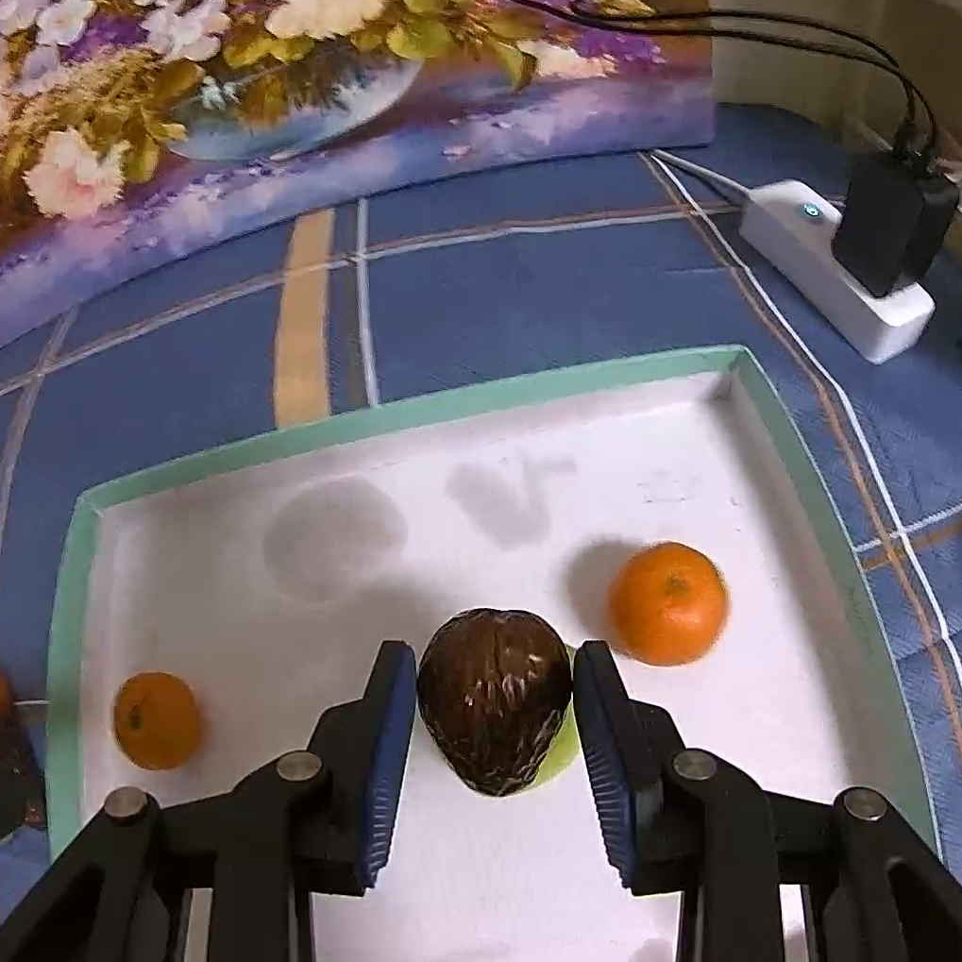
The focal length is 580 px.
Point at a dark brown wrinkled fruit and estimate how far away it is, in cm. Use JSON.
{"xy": [493, 676], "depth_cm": 11.2}
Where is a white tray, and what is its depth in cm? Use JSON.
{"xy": [252, 569], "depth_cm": 21.6}
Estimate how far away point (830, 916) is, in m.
0.052
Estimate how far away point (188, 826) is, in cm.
6.6
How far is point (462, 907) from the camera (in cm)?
15.1
